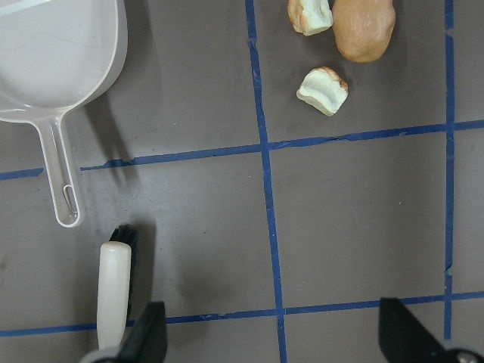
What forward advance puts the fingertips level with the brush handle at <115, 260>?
270 mm
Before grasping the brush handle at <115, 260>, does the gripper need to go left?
yep
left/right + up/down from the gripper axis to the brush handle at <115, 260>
left by 172 mm / down by 71 mm
